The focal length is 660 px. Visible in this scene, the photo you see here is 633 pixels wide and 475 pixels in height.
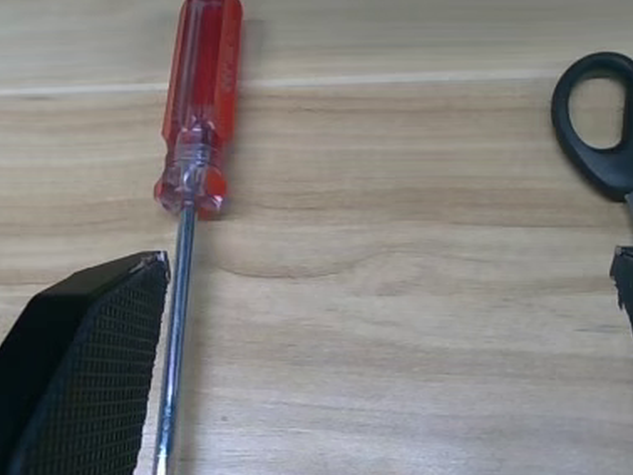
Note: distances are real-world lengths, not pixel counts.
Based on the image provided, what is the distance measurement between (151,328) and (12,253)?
15.6 centimetres

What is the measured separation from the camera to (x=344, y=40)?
0.25 meters

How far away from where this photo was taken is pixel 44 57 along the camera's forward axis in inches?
10.66

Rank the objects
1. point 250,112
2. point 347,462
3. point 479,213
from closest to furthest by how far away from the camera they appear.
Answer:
point 347,462, point 479,213, point 250,112

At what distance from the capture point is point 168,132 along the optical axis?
0.23 m

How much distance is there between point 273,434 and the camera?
192 millimetres

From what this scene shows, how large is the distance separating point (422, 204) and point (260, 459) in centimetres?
9.3

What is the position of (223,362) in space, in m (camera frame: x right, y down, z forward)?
(-0.028, 0.038, 0.203)

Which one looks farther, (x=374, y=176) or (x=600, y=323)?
(x=374, y=176)

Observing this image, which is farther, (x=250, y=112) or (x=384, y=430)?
(x=250, y=112)

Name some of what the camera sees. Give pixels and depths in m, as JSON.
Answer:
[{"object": "red-handled screwdriver", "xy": [201, 124], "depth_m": 0.224}]

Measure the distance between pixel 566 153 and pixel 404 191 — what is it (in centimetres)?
5.5

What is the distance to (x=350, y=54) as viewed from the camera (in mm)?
247

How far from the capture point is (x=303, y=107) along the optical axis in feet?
0.79

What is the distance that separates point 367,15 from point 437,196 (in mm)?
85

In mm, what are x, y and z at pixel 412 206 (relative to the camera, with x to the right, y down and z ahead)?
(32, -10, 216)

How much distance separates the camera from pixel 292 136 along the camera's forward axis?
0.23 meters

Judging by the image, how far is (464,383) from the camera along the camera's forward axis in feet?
0.62
